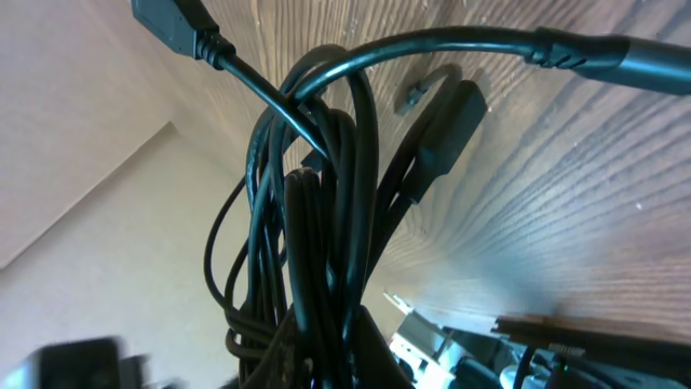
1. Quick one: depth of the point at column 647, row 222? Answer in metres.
approx. 0.170 m
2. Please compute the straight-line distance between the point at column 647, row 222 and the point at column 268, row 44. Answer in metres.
approx. 0.255 m
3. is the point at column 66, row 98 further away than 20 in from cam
yes
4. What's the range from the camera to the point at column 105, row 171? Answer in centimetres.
approx. 81.1 cm
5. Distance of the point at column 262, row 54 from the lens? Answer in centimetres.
approx. 27.8 cm
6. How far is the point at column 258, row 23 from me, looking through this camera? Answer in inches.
approx. 9.6 in
